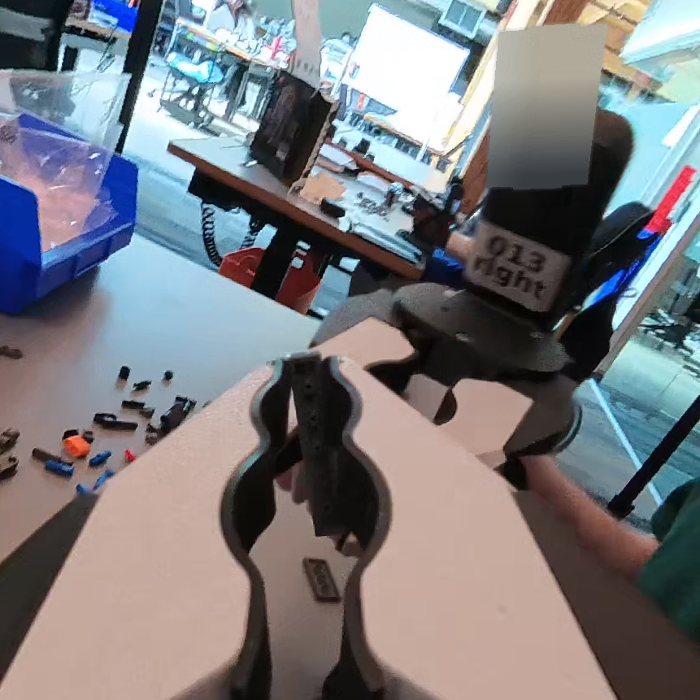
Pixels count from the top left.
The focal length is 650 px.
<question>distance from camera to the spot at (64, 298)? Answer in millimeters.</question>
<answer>565 mm</answer>
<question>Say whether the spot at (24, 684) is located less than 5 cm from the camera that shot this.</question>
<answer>no</answer>
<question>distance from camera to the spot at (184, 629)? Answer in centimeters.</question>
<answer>6.9 cm</answer>
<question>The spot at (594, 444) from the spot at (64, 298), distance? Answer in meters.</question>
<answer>3.343 m</answer>
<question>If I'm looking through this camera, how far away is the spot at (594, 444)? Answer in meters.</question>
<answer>3.485 m</answer>
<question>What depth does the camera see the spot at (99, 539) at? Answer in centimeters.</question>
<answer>8.2 cm</answer>
